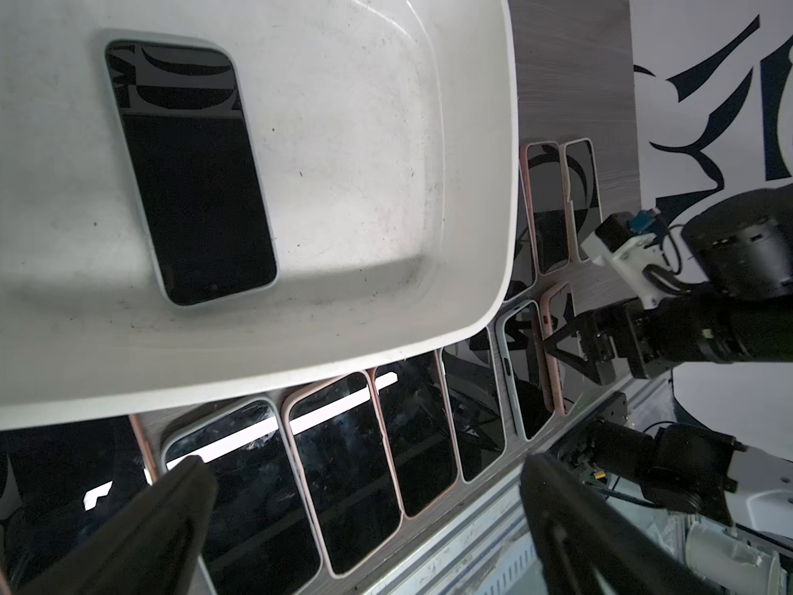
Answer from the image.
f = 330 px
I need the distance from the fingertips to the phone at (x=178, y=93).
approx. 22.6cm
